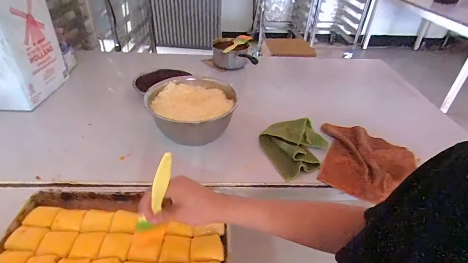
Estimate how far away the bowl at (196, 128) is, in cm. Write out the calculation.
Edge pixels: (144, 104), (237, 104)
Actual size ≈ 26.7 cm
Apparent size = 237 - 144 = 93 px
Focal length ≈ 280 px
Distance from the camera = focal length × actual size / apparent size = 280 × 26.7 / 93 = 80.4 cm
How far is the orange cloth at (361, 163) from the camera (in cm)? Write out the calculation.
Edge pixels: (320, 127), (413, 170)
Actual size ≈ 26.9 cm
Apparent size = √((413 - 320)² + (170 - 127)²) = 102 px
Distance from the camera = focal length × actual size / apparent size = 280 × 26.9 / 102 = 73.8 cm
